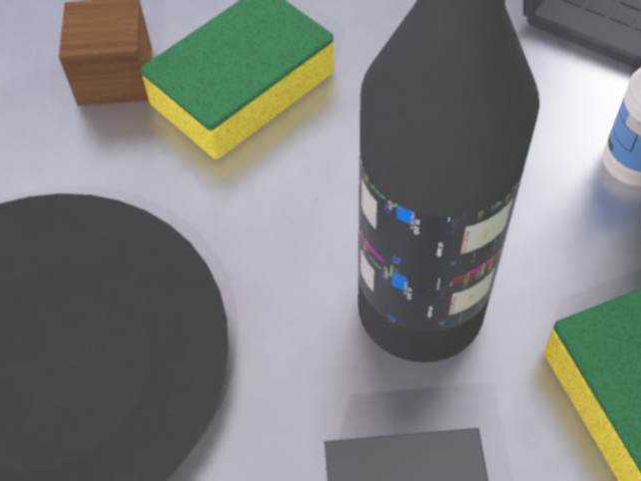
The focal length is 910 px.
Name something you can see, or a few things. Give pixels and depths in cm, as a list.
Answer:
- sponge (238, 71): 59.8 cm
- block (104, 51): 59.2 cm

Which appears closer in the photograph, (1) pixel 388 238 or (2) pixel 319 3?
(1) pixel 388 238

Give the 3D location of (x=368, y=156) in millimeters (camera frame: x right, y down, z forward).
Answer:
(21, -37, 396)

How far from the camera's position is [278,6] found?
63.0 centimetres

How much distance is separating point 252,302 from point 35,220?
0.147 m

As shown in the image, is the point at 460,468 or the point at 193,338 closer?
the point at 460,468

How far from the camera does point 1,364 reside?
525 millimetres

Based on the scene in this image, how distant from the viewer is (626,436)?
1.497 ft

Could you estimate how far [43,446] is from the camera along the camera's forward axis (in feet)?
1.632

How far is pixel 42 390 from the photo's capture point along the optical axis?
0.515 meters

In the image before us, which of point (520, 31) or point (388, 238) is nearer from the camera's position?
point (388, 238)

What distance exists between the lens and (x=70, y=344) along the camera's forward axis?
0.530 metres

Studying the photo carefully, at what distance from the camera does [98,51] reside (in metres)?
0.592

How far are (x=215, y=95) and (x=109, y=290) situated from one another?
0.469ft

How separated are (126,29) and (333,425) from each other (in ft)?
0.968

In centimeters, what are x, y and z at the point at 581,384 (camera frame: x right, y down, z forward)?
(13.9, 7.7, 48.4)

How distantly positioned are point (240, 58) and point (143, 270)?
0.523 ft

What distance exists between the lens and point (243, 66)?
60.0cm
